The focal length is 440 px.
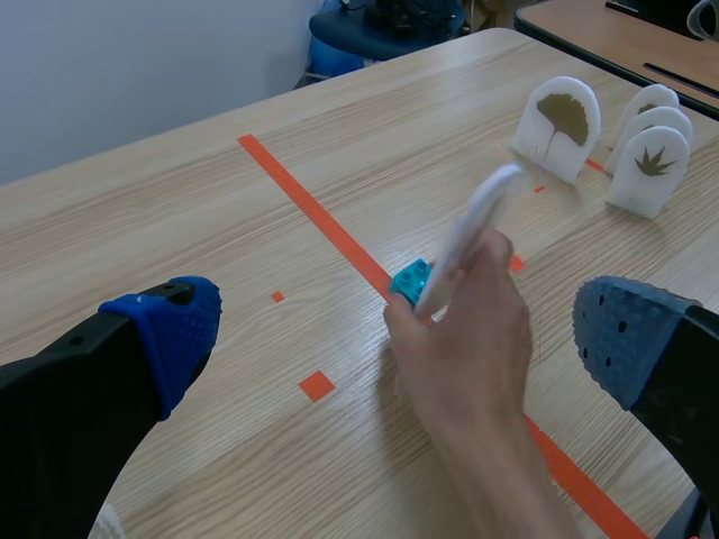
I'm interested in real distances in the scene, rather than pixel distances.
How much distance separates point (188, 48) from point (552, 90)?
3.448 feet

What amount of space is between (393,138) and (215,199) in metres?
0.210

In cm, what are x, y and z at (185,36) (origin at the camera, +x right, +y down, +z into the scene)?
(-45.5, -62.0, 112.2)

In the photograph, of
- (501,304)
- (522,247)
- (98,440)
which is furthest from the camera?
(522,247)

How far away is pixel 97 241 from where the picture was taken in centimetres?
39.8

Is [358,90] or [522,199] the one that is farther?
[358,90]

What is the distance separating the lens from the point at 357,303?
366mm

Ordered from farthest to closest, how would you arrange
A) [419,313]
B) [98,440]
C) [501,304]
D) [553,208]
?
[553,208] > [419,313] > [501,304] > [98,440]

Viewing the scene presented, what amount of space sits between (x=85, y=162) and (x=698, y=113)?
2.413ft

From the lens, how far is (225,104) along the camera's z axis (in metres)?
1.361

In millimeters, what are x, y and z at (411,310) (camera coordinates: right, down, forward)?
(32, 22, 290)

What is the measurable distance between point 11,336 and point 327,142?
0.343 meters

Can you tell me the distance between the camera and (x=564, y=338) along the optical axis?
0.350m

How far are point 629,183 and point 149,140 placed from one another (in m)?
0.506

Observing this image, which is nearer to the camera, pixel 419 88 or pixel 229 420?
pixel 229 420

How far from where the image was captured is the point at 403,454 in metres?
0.293

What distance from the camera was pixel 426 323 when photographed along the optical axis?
0.286 meters

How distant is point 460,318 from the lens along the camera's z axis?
0.810 ft

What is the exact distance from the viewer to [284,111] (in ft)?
1.739

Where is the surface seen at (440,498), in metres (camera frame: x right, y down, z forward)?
(0.049, 0.139, 0.277)

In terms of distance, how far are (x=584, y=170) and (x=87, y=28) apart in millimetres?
1026

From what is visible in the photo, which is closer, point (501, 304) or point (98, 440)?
point (98, 440)

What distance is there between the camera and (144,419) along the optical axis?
0.092 m
